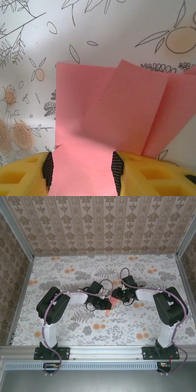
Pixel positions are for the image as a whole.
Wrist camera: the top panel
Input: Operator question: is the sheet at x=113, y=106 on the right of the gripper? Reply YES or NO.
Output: YES
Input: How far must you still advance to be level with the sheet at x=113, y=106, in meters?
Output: around 0.007 meters
